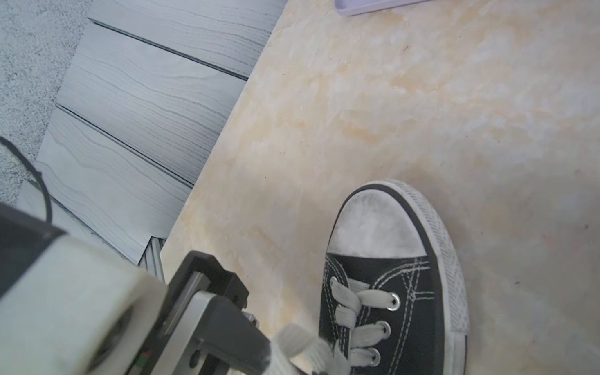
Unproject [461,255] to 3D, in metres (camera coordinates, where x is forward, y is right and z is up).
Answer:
(0.156, 0.096, -0.038)

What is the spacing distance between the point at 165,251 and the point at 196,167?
16.8cm

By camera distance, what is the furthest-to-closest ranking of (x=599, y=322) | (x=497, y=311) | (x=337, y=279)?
1. (x=337, y=279)
2. (x=497, y=311)
3. (x=599, y=322)

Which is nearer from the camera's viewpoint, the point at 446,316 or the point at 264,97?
the point at 446,316

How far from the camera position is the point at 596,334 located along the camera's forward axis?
0.108m

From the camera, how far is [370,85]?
26.8 centimetres

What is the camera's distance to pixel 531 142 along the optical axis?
0.154 meters

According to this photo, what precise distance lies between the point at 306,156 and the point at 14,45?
0.437 meters

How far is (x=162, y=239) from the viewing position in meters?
0.585

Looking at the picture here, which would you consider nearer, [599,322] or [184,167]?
[599,322]

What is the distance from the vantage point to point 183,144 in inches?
21.84

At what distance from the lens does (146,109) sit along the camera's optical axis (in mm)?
512

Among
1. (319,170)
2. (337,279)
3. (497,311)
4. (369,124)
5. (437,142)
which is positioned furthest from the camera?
(319,170)

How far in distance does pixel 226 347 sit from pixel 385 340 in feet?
0.292

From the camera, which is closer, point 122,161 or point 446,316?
point 446,316

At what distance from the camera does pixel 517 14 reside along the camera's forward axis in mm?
188

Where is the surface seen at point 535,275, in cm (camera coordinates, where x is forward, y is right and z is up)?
(12.9, 11.7, -4.1)

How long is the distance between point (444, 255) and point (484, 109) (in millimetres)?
98

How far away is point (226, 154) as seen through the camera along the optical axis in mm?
455

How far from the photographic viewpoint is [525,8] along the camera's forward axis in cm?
18.6

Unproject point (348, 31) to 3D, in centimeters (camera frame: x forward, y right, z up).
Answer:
(32.6, 5.5, 16.1)

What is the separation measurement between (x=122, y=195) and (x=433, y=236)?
58.4 centimetres
